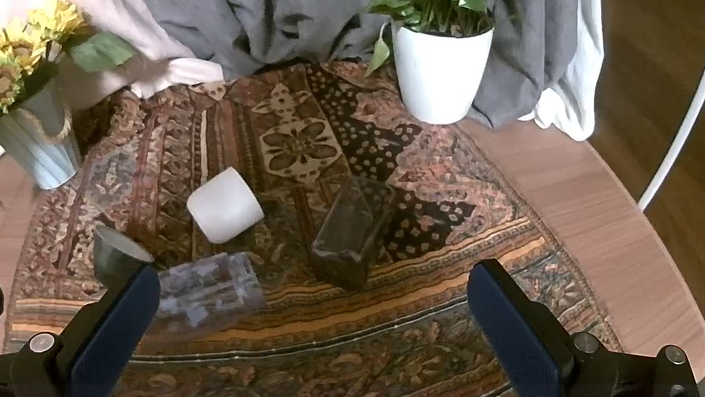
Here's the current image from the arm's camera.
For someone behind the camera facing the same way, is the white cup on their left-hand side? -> Yes.
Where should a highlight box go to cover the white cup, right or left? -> Left.
